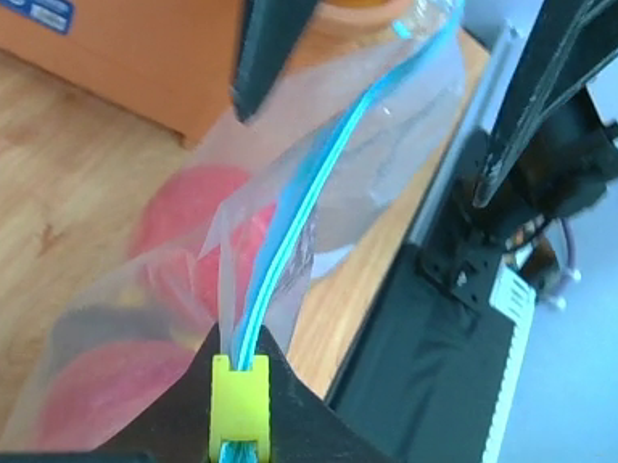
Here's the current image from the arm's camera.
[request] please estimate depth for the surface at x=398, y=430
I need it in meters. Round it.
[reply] around 0.43 meters
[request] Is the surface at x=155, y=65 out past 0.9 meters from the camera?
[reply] no
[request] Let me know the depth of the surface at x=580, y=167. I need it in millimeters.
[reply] around 455 millimeters
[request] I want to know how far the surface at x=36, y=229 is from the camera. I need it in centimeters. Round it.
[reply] around 36 centimeters
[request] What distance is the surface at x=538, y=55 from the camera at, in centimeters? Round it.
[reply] around 13 centimeters
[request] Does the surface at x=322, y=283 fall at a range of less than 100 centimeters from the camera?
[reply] yes
